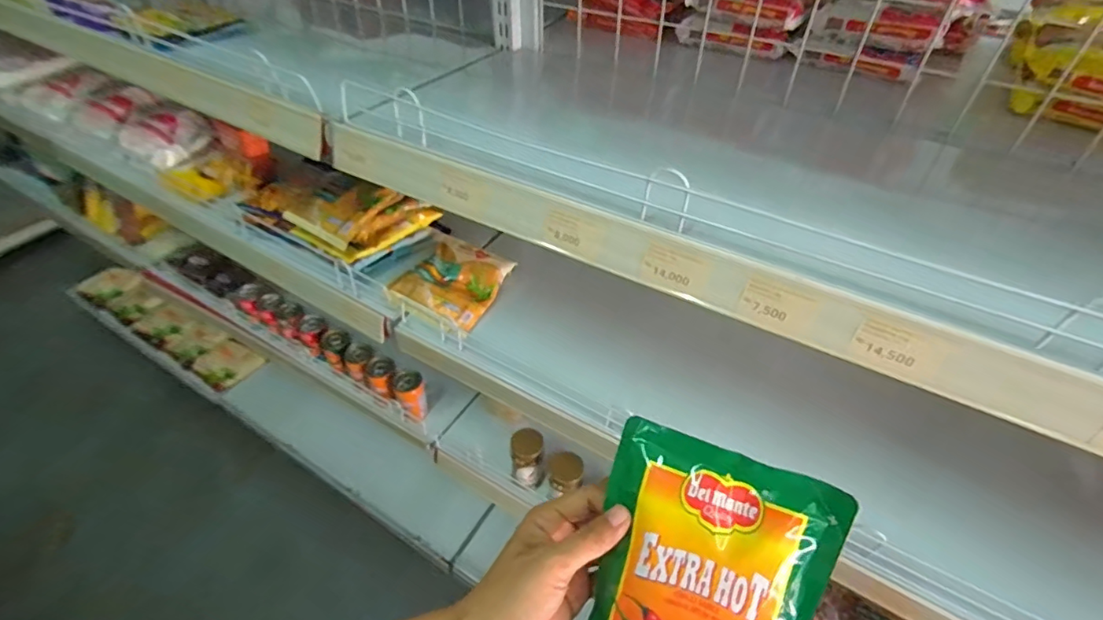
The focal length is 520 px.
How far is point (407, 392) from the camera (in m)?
0.905
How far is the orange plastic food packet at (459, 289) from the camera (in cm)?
72.7
